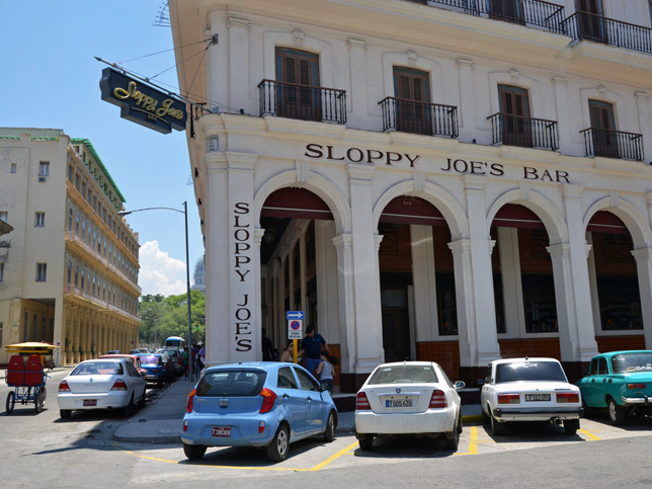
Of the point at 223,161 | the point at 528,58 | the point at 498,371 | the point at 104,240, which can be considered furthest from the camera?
the point at 104,240

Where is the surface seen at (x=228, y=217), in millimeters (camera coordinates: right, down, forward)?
(-2384, -667, 15388)

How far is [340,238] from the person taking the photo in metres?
16.6

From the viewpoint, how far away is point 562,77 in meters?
20.2

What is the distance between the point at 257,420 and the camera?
9166mm

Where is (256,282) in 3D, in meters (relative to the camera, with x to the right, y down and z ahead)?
(-1.68, 0.93, 15.23)

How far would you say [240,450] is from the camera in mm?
10779

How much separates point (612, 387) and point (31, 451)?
10.9 meters

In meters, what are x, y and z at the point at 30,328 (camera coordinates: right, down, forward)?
(-23.81, 6.78, 51.23)

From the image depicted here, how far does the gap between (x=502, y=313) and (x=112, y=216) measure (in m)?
62.7

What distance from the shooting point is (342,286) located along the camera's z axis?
16.5 m

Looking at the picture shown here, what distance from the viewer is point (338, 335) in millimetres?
19230

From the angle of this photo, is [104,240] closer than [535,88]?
No

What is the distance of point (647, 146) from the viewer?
2128 cm

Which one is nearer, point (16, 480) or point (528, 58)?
point (16, 480)

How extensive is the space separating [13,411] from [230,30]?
11.8 m

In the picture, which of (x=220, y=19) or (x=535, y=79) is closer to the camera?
(x=220, y=19)

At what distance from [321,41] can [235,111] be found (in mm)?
3416

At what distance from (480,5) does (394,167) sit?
21.1 ft

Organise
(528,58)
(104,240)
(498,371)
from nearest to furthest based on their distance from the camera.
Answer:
(498,371)
(528,58)
(104,240)

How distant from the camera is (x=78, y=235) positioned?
55146mm

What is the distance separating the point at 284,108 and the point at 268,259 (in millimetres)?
19152

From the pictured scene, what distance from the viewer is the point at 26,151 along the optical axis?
5038 centimetres
